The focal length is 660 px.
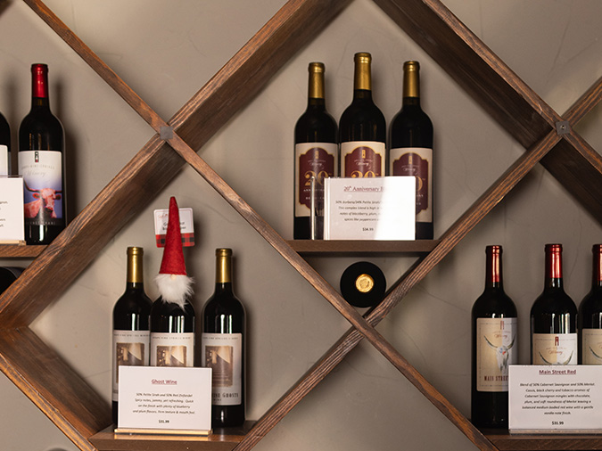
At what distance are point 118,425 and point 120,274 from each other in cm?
34

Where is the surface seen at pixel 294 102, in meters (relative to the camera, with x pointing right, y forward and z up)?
(-0.01, 1.40, 0.26)

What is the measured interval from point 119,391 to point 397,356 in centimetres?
50

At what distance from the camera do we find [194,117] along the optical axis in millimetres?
1190

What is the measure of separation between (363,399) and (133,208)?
0.63 m

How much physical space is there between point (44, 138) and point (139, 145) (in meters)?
0.21

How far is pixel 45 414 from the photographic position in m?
1.15

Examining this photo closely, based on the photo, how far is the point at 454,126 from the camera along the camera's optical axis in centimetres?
139

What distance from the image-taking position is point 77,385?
4.44 ft

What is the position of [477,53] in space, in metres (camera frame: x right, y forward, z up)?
(0.31, 1.15, 0.30)

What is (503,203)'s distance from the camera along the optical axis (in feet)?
4.59

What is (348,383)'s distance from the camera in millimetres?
1395

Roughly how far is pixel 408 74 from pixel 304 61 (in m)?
0.24

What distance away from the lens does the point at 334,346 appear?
129 cm

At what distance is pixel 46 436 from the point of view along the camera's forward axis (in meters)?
1.41

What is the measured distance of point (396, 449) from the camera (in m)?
1.39

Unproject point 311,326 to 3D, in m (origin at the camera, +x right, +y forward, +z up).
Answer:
(0.02, 1.39, -0.22)

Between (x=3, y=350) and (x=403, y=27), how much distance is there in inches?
40.3
